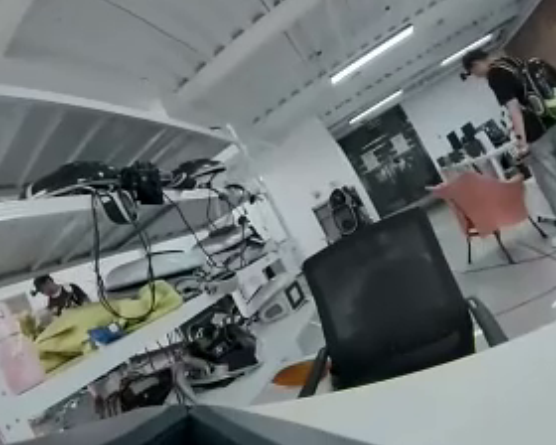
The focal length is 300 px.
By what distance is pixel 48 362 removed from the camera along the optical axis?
662 mm

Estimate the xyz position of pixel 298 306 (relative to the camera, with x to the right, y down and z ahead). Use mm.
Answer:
(148, 540, 1937)

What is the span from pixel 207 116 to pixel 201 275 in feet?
9.688

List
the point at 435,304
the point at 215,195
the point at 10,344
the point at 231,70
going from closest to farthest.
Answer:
the point at 10,344
the point at 435,304
the point at 215,195
the point at 231,70

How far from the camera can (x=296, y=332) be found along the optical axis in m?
1.547

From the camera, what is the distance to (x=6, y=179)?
0.975 meters

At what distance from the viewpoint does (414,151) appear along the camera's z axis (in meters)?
5.787

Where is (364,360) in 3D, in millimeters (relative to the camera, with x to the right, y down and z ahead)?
(317, 464, 1002)

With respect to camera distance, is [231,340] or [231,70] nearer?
[231,340]

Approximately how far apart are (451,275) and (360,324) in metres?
0.338

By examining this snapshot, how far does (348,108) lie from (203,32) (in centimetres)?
391.3

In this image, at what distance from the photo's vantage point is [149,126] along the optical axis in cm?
136.6

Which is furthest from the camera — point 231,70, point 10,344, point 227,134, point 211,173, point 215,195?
point 231,70

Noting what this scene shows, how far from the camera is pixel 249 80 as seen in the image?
11.766 feet

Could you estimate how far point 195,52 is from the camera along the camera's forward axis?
259.4cm

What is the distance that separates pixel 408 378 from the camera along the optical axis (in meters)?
0.506

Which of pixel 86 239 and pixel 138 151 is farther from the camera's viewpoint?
pixel 138 151

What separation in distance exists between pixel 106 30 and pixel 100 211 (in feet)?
5.911

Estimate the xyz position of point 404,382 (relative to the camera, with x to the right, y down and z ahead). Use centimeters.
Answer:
(23.8, 27.3, 50.0)

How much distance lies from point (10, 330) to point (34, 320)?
0.529 m

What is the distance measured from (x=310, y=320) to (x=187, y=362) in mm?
824

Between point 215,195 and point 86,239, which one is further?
point 215,195

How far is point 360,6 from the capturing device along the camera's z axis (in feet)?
10.581
